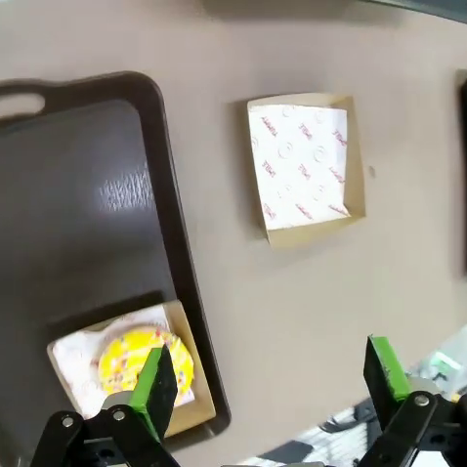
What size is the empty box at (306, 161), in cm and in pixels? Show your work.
True span ≈ 15.9 cm
Edge pixels: (296, 93), (317, 237)
Apparent span = √((317 − 296)² + (237 − 93)²) = 146 px
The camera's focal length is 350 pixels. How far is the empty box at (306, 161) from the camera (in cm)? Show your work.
Depth = focal length × true span / apparent span = 350 × 15.9 / 146 = 38.1 cm
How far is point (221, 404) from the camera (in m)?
0.36
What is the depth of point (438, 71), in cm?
46.3
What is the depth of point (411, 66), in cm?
43.4
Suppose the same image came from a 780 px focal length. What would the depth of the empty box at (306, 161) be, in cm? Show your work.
Depth = focal length × true span / apparent span = 780 × 15.9 / 146 = 84.9 cm
